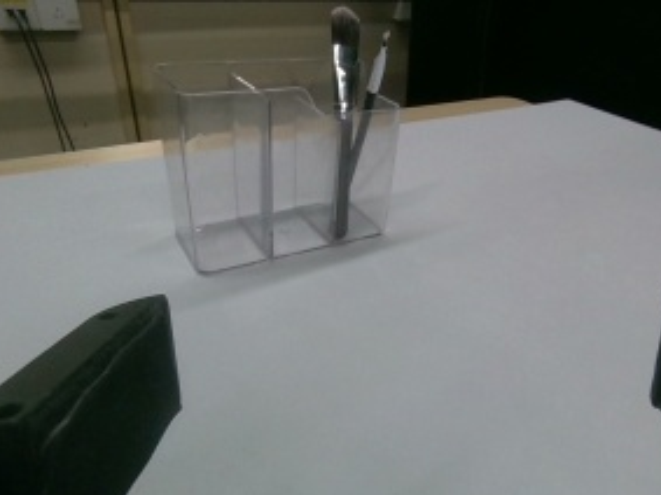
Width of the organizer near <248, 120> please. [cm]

~12.9 centimeters

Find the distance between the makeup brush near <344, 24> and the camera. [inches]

~12.2 inches

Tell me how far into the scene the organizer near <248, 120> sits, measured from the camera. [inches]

~9.8 inches

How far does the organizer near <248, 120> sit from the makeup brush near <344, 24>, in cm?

~10.9 centimeters

